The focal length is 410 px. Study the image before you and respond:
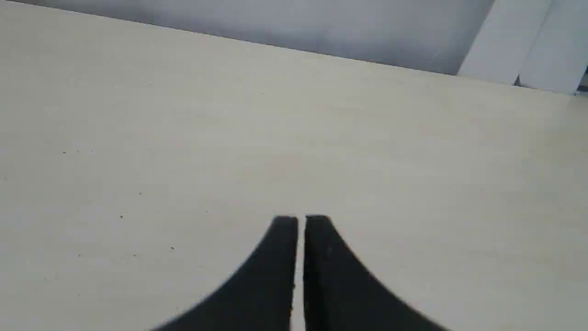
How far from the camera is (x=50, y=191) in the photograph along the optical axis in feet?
1.116

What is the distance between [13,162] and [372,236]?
319mm

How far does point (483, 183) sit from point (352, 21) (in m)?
0.359

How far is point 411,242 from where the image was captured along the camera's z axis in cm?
36.1

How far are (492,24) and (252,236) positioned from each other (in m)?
0.551

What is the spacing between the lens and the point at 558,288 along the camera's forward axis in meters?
0.345

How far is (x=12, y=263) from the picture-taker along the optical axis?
0.281 m

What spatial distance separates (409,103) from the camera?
0.589m

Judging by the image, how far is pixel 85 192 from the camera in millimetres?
345

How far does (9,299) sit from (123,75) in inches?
12.68

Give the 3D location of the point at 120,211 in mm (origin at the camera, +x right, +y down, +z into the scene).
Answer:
(-141, 45, 334)

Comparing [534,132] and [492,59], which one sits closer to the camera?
[534,132]

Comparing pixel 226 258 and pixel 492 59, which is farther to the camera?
pixel 492 59

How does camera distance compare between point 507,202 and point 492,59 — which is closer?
point 507,202

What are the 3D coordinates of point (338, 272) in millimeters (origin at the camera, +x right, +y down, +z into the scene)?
(9, 24, 83)

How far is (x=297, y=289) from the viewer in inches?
4.43

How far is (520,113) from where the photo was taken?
2.043ft

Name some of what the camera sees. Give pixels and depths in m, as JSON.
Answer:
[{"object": "grey wall", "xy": [298, 25], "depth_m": 0.690}]
